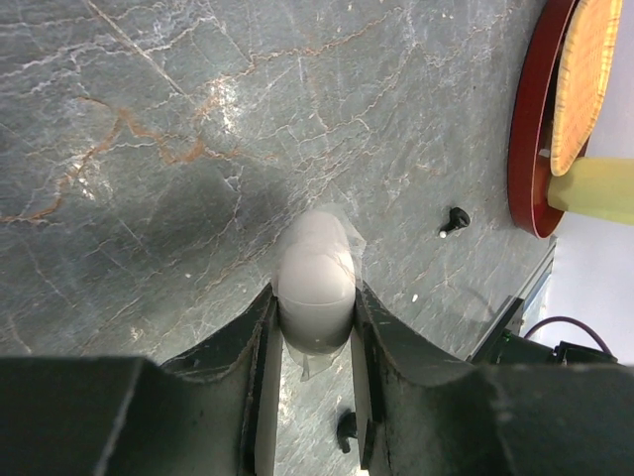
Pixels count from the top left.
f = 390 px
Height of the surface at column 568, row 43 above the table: 2.7 centimeters.
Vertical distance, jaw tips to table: 3.4 centimeters.
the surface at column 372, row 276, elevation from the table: 0.0 centimeters.
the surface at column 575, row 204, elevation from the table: 4.4 centimeters.
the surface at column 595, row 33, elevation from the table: 2.2 centimeters.
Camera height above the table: 12.5 centimeters.
